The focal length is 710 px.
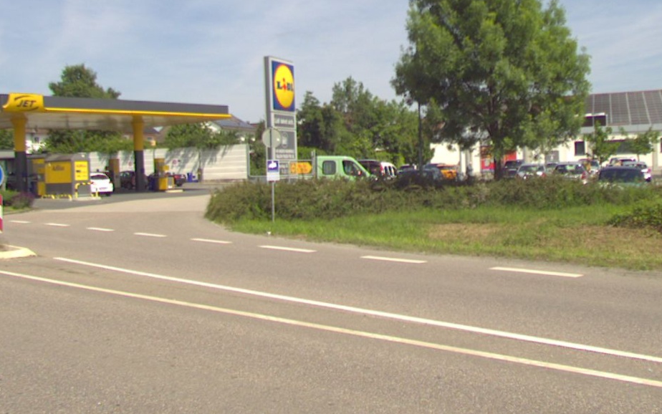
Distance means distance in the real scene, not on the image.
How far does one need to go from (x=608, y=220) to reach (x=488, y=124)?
16.6ft

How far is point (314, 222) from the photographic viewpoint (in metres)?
20.9

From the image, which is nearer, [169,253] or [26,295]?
[26,295]

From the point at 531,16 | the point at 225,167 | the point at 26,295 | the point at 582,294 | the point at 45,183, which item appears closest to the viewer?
the point at 582,294

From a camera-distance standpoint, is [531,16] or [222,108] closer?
[531,16]

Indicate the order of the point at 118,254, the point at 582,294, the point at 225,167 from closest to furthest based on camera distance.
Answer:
1. the point at 582,294
2. the point at 118,254
3. the point at 225,167

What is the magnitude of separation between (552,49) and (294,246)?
8919mm

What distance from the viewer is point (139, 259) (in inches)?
542

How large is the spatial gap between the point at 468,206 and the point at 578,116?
504 centimetres

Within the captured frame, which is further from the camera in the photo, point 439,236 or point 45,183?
point 45,183

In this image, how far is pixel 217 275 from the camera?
11369 millimetres

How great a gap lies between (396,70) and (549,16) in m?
4.88

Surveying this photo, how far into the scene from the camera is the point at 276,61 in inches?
1125

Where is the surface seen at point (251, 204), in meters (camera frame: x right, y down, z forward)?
(-2.55, -0.10, 23.19)

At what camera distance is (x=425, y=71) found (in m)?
19.5

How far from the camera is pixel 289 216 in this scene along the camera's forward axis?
21790 millimetres

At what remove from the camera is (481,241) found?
16.5m

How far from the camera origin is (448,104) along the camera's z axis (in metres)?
20.5

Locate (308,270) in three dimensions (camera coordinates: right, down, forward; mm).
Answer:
(-361, 1012, 11869)

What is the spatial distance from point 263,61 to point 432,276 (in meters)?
19.0

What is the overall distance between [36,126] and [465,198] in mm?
39061

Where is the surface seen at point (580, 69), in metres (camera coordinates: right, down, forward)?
(7.09, -3.80, 19.87)

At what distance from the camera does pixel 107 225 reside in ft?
80.1
